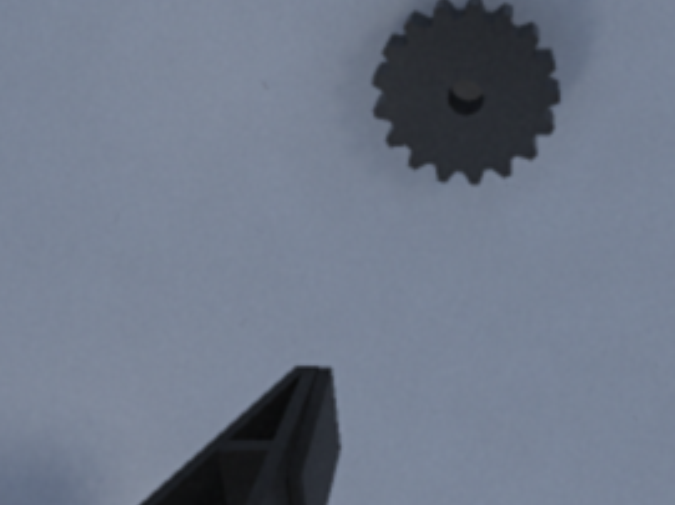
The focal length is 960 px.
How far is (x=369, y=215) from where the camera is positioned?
28.1 centimetres

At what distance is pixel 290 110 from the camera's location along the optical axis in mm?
271

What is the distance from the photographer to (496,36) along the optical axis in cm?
23.8

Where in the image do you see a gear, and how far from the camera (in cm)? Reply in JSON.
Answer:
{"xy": [454, 118], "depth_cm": 25.0}

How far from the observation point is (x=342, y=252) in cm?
28.8
